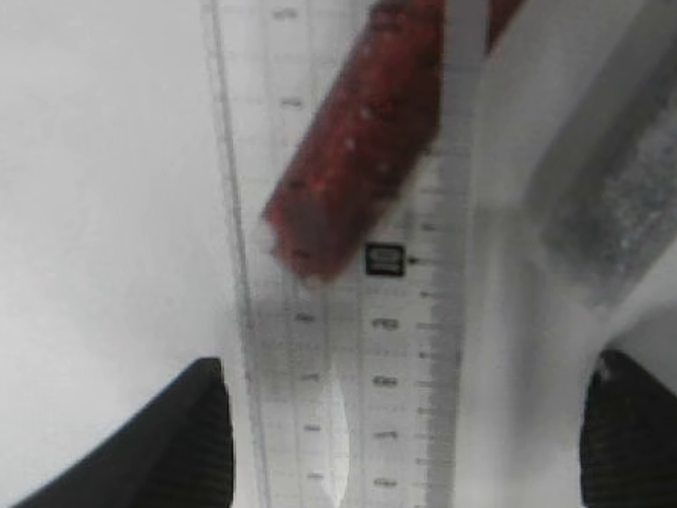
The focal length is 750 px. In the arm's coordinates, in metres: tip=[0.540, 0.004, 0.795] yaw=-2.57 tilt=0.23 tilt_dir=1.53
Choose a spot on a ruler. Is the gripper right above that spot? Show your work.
Ruler: at (351, 356)
Where the gripper would land: (403, 377)
Offset right in the image ≈ -0.006 m
Offset up in the image ≈ 0.015 m
Image right, in the arm's axes = (cos(yaw), sin(yaw)) = (cos(-2.57), sin(-2.57)) = (-0.841, -0.541)
Image up, in the arm's axes = (-sin(yaw), cos(yaw)) = (0.541, -0.841)
Move = offset right × image right + offset up × image up = -0.006 × (-0.841, -0.541) + 0.015 × (0.541, -0.841) = (0.013, -0.009) m
Goal = tip + move = (0.540, 0.004) + (0.013, -0.009) = (0.553, -0.005) m
Distance to move = √(0.013² + (-0.009)²) = 0.016 m
Lined up (within 0.02 m)? 0.016 < 0.02, so yes
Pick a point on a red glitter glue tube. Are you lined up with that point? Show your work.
Red glitter glue tube: at (374, 125)
Where the gripper would land: (403, 377)
Offset right in the image ≈ -0.002 m
Offset up in the image ≈ 0.050 m
Image right, in the arm's axes = (cos(yaw), sin(yaw)) = (cos(-2.57), sin(-2.57)) = (-0.841, -0.541)
Image up, in the arm's axes = (-sin(yaw), cos(yaw)) = (0.541, -0.841)
Move = offset right × image right + offset up × image up = -0.002 × (-0.841, -0.541) + 0.050 × (0.541, -0.841) = (0.029, -0.041) m
Goal = tip + move = (0.540, 0.004) + (0.029, -0.041) = (0.569, -0.037) m
Distance to move = √(0.029² + (-0.041)²) = 0.050 m
Lined up (within 0.02 m)? 0.050 ≥ 0.02, so no
